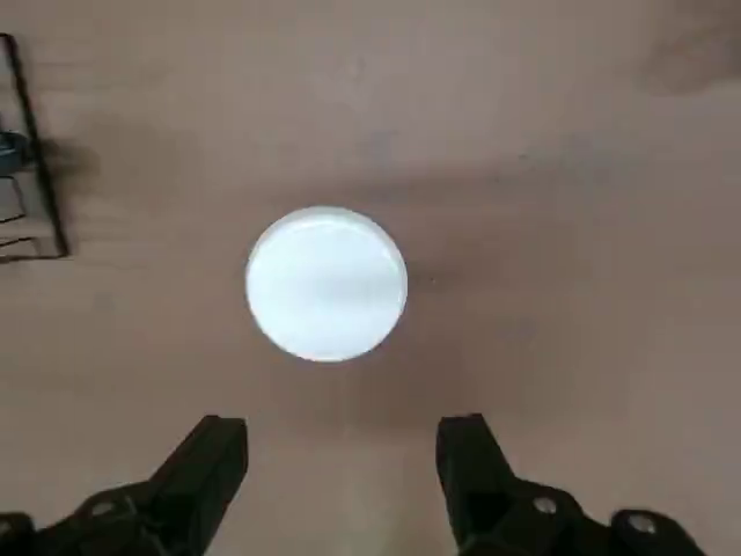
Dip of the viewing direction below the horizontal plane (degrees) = 72°
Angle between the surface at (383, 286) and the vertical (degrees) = 86°
